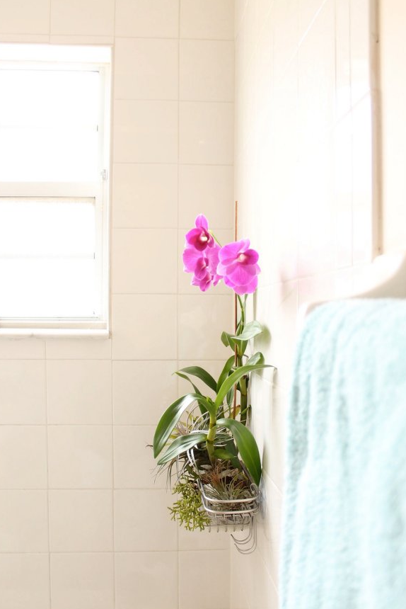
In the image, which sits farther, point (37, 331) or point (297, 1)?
point (37, 331)

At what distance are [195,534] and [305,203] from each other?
1.24m

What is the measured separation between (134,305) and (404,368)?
141 centimetres

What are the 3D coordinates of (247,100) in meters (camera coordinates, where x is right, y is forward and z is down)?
(0.12, 1.47, -0.57)

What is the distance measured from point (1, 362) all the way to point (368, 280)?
1.44 m

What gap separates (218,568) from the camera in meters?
1.69

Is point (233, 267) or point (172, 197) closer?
point (233, 267)

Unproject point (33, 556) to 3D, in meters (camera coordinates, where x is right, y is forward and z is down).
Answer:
(-0.55, 1.66, 0.81)

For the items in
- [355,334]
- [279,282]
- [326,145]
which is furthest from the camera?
[279,282]

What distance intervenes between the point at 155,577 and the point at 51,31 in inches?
70.9

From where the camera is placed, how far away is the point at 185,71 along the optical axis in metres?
1.70

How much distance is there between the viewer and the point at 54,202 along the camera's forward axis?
72.9 inches

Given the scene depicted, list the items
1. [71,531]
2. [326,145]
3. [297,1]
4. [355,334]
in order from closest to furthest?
[355,334], [326,145], [297,1], [71,531]

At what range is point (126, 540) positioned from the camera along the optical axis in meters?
1.66

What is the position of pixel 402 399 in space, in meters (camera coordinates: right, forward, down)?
(0.12, 0.31, 0.06)

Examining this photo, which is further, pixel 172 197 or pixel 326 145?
pixel 172 197

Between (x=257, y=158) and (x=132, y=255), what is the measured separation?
575mm

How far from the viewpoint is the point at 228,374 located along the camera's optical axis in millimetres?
1390

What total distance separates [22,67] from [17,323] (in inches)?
35.8

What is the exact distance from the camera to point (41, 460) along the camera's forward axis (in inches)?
65.6

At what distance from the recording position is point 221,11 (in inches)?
67.3

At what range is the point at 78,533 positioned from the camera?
166 cm

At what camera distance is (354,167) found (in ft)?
2.10
